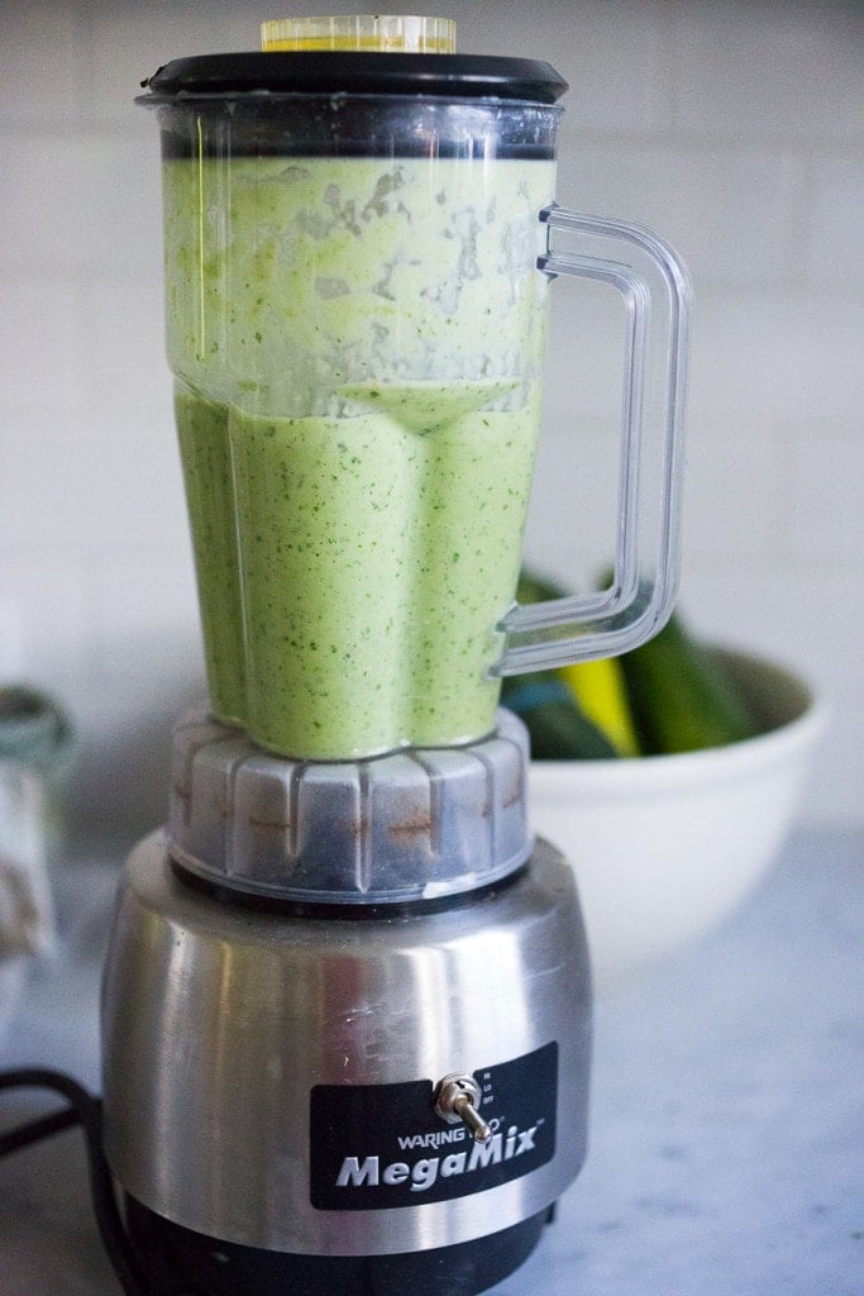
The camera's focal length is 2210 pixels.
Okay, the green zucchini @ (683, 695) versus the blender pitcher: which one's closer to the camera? the blender pitcher
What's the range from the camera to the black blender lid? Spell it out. sixty-nine centimetres
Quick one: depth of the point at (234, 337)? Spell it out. seventy-four centimetres
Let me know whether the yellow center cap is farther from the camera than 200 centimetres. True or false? false
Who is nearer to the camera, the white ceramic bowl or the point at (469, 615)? the point at (469, 615)
